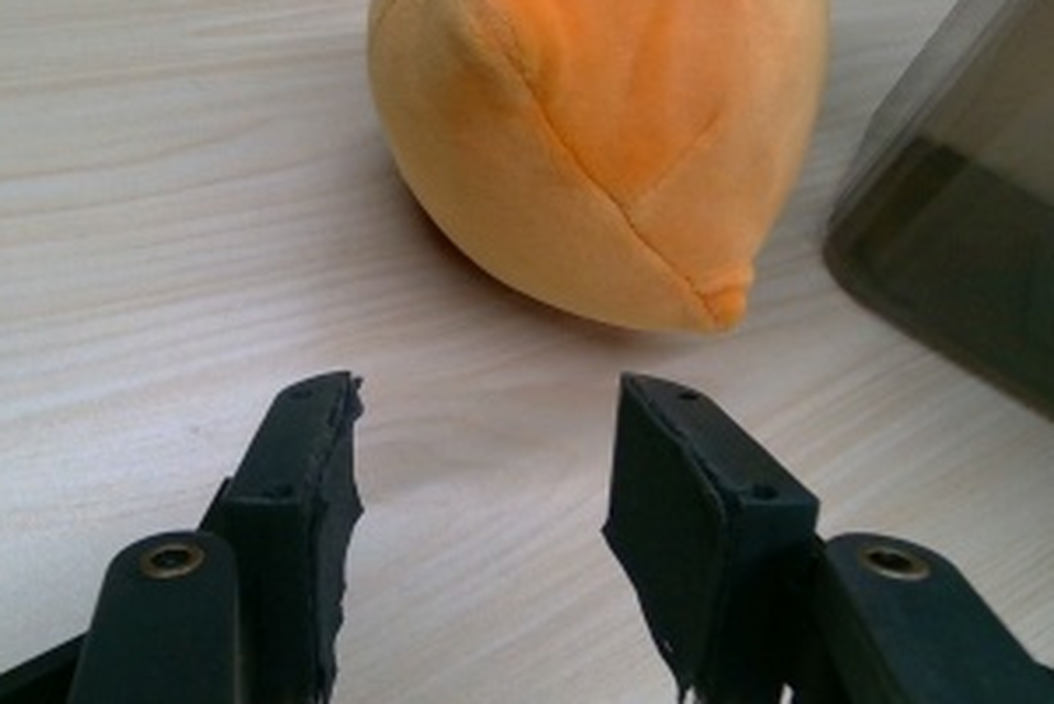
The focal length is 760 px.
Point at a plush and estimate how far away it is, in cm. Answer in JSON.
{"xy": [597, 103], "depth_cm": 15.4}
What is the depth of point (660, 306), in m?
0.187
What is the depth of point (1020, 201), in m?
0.210
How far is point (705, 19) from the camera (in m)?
0.155
